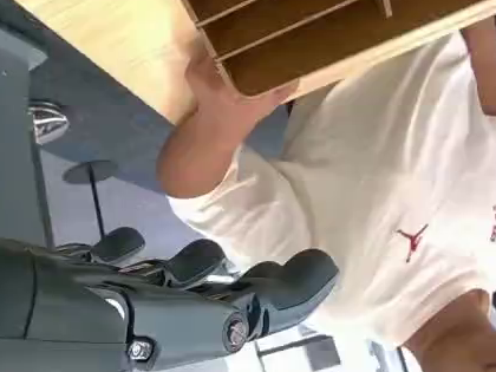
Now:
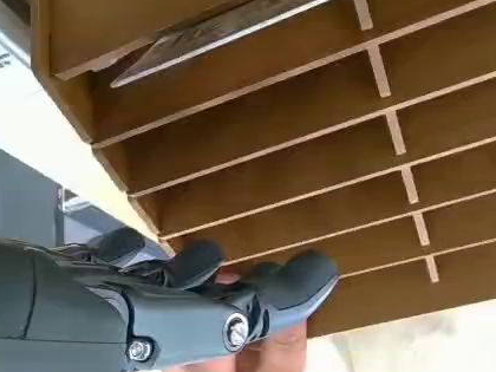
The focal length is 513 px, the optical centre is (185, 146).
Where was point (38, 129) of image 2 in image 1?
out of view
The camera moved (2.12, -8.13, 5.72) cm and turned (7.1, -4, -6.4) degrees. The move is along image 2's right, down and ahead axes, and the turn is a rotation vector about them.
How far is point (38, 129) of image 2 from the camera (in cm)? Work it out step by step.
Same point in image 1: out of view, so can't triangulate
Depth by eye: about 31.4 cm
